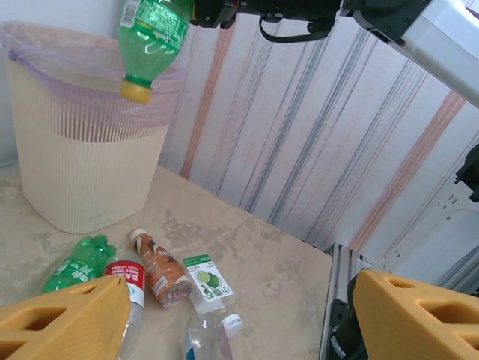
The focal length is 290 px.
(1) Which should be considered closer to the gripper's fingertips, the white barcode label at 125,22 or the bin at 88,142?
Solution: the white barcode label
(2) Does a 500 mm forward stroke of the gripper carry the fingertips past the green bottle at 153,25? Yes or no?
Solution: yes
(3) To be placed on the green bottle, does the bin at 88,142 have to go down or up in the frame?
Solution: up
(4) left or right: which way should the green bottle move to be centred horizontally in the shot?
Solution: right
